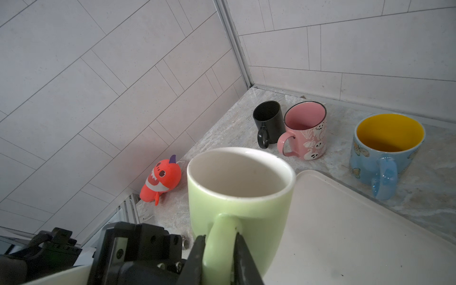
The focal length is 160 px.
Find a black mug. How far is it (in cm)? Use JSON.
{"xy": [268, 125], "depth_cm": 45.5}
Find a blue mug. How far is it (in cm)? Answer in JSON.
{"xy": [388, 138], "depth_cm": 30.1}
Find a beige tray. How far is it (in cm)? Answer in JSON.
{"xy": [347, 241], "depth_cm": 30.0}
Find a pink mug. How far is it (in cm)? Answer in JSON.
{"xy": [304, 119], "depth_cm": 40.5}
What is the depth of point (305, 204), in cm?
36.8
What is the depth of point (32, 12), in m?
0.394
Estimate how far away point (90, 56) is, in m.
0.476
